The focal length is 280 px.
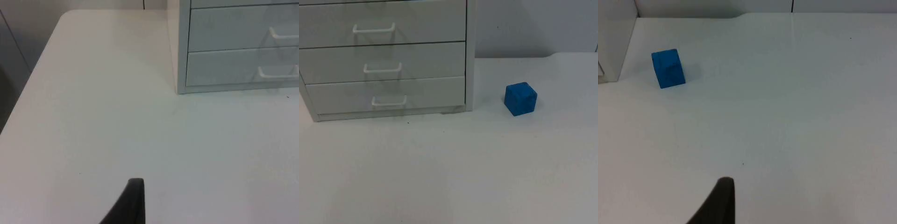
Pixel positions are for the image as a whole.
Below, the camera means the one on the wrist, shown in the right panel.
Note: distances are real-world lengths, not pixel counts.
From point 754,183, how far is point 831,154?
0.132m

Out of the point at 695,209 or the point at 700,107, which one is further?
the point at 700,107

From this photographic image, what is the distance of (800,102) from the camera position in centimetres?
52.5

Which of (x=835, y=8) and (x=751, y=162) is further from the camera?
(x=835, y=8)

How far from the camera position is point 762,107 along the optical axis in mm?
517

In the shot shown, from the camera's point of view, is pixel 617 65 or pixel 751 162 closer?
pixel 751 162

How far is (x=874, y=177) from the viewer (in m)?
0.423

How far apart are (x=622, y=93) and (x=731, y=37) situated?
271 mm

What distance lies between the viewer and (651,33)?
674 millimetres

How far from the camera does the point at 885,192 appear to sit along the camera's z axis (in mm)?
407

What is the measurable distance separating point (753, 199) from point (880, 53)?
42.7 centimetres

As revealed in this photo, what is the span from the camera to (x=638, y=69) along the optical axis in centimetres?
59.1

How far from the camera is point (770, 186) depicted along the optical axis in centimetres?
41.7

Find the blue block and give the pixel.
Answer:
(668, 68)

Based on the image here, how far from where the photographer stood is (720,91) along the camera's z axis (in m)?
0.546

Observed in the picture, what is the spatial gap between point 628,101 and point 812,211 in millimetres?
377

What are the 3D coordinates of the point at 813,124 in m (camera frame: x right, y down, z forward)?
(0.114, 0.007, 0.491)

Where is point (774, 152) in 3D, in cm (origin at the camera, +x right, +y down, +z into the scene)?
(4.4, 5.2, 45.4)
